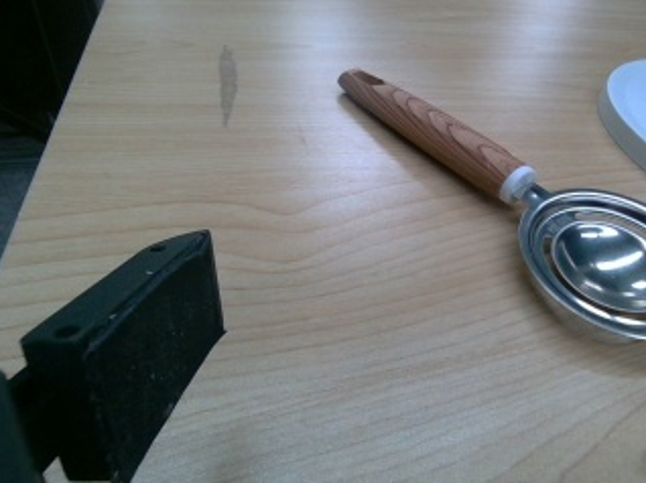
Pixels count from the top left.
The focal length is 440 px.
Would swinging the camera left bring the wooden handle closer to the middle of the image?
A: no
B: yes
A
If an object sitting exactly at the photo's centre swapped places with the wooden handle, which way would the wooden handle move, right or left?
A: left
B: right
A
